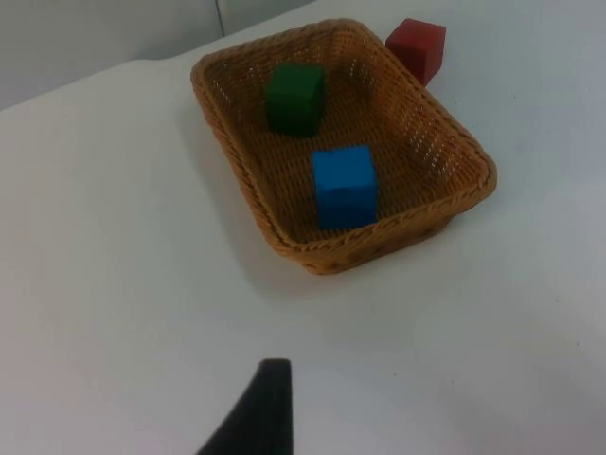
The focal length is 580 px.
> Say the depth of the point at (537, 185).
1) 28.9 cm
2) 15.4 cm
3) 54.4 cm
3)
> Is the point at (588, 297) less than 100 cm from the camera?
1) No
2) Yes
2)
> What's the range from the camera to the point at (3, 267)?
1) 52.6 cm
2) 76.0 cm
1)
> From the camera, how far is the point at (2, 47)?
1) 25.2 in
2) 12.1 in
1)
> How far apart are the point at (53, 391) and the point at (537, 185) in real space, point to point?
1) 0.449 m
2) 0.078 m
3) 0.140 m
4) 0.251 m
1)
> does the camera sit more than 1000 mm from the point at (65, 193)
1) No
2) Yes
1)
